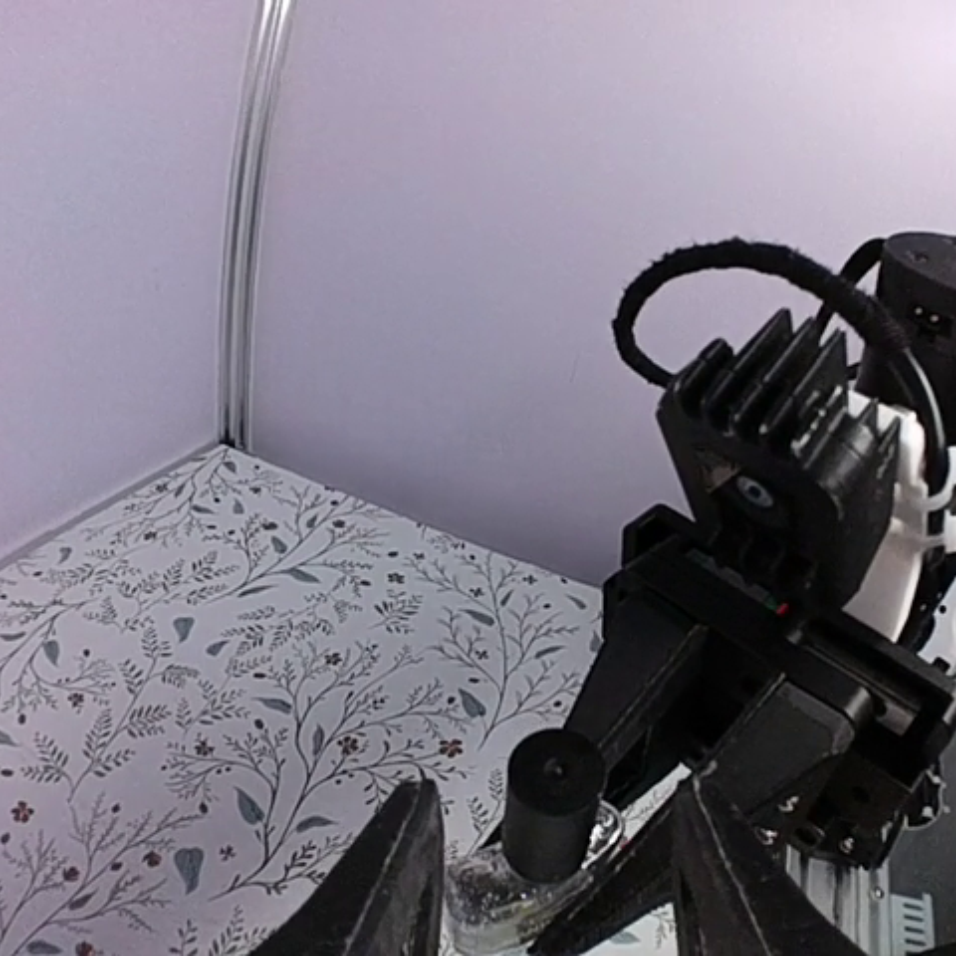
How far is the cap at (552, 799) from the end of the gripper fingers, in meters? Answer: Approx. 0.002 meters
